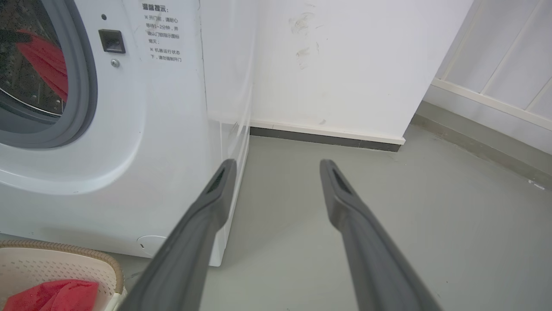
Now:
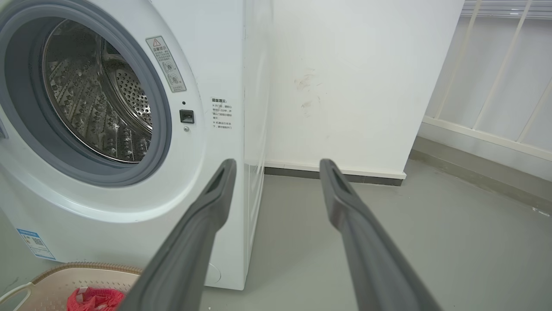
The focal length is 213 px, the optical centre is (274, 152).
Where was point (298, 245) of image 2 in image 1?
[284, 216]
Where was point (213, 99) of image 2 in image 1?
[144, 5]
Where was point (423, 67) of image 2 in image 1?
[446, 12]
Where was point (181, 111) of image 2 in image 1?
[102, 32]
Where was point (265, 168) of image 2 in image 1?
[251, 128]
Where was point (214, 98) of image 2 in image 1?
[147, 3]
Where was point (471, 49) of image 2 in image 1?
out of view
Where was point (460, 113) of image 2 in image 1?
[469, 75]
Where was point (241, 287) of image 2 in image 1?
[218, 263]
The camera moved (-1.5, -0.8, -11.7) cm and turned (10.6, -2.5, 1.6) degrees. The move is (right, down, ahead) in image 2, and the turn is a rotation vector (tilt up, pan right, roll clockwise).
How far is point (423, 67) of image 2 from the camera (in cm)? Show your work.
Same point in image 1: (446, 12)
Lens distortion: too large to triangulate
Depth ~ 82.9 cm
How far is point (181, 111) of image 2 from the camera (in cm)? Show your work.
Same point in image 1: (102, 32)
Lens distortion: too large to triangulate
Depth ~ 35.1 cm
